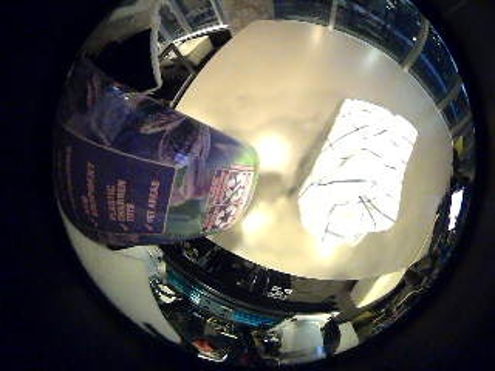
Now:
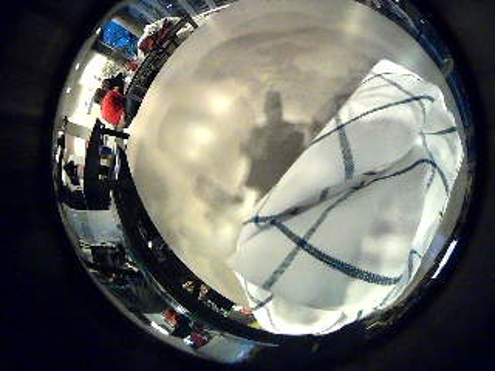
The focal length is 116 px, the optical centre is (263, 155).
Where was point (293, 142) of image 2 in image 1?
[311, 154]
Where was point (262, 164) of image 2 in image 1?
[300, 167]
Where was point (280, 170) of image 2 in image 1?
[309, 167]
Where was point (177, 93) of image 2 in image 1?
[219, 130]
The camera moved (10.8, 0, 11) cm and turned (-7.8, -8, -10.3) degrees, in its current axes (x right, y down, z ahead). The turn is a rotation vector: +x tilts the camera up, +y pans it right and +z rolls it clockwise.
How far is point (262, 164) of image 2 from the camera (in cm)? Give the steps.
Same point in image 1: (300, 167)
Lens distortion: small
Corrected for the turn = (300, 167) rotated by (7.8, 8, 10.3) degrees = (317, 160)
Parallax in x = 317 - 262 = 55 px
Pixels from centre = 317 - 263 = 54 px
Depth = (focal length * move right - pixels from centre * move ahead) / parallax = (116 * 10.8 - 54 * 11) / 55 = (1252.8 - 594) / 55 = 658.8 / 55 = 12.0 cm
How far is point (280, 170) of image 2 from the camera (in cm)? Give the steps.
Same point in image 1: (309, 167)
Lens distortion: small
Corrected for the turn = (309, 167) rotated by (7.8, 8, 10.3) degrees = (327, 161)
Parallax in x = 327 - 280 = 47 px
Pixels from centre = 327 - 263 = 64 px
Depth = (focal length * move right - pixels from centre * move ahead) / parallax = (116 * 10.8 - 64 * 11) / 47 = (1252.8 - 704) / 47 = 548.8 / 47 = 11.7 cm
